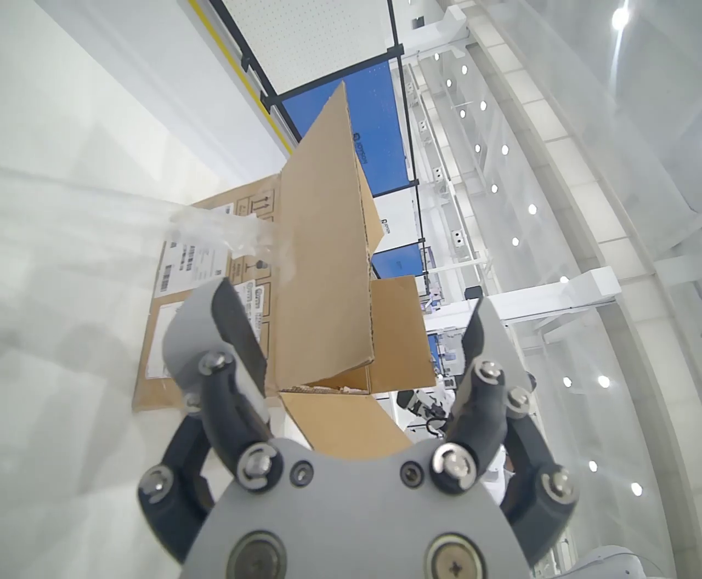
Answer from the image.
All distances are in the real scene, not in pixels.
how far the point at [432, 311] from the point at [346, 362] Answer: Close to 611.6 centimetres.
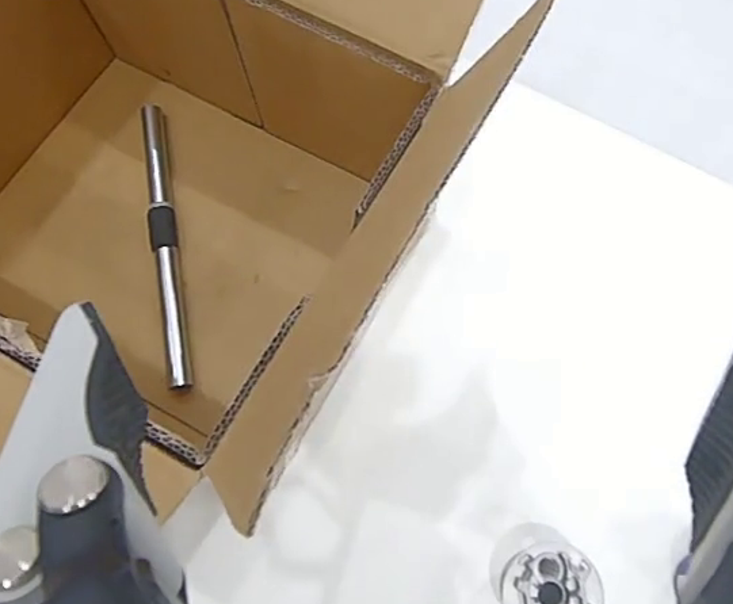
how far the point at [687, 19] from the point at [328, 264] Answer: Close to 121.9 centimetres.
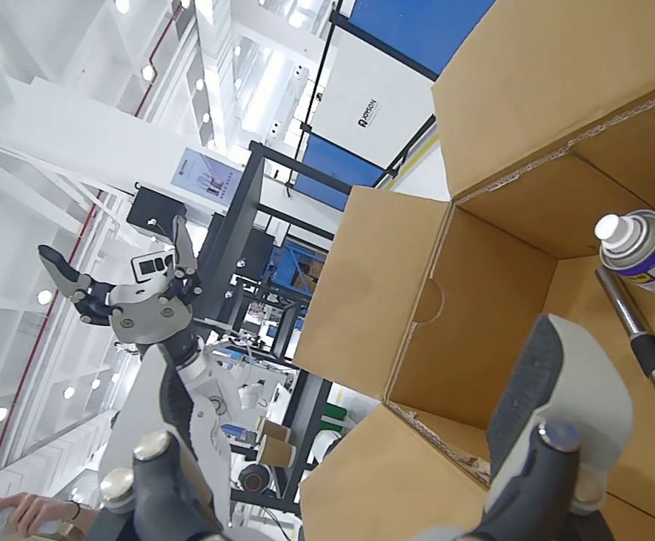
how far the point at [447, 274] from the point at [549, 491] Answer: Close to 32.6 centimetres.
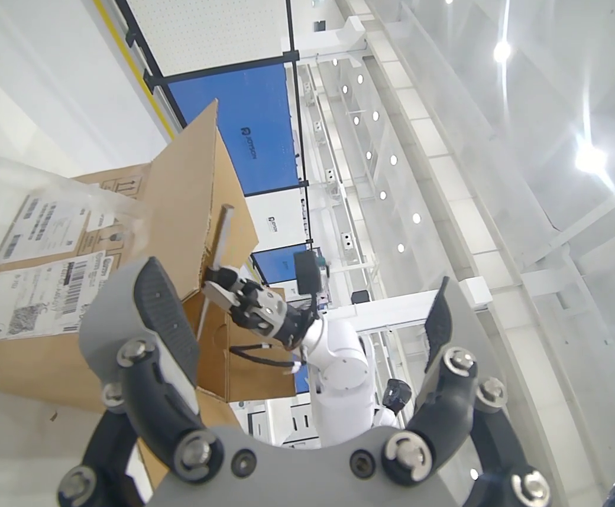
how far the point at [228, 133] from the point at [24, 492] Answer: Close to 280.5 centimetres.
